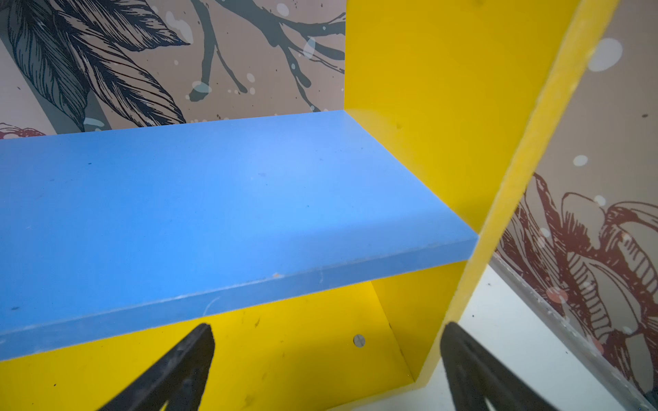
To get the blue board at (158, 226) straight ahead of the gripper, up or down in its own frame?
up

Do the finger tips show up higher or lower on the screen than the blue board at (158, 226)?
lower

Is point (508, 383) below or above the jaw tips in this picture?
below

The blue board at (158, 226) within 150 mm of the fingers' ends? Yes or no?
yes

